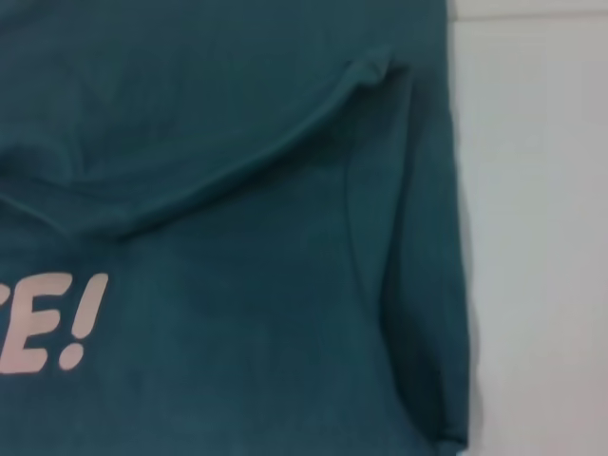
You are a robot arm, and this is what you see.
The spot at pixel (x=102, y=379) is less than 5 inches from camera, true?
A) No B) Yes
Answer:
A)
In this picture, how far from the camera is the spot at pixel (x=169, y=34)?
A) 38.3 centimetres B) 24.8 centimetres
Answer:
A)
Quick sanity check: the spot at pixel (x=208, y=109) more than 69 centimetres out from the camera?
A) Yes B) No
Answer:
B)
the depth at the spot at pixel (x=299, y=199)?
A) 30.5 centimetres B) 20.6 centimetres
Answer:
A)
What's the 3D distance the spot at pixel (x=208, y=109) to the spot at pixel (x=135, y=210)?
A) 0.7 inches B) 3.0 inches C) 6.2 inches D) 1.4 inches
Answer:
B)
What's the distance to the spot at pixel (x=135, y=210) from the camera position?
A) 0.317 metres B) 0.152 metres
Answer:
A)
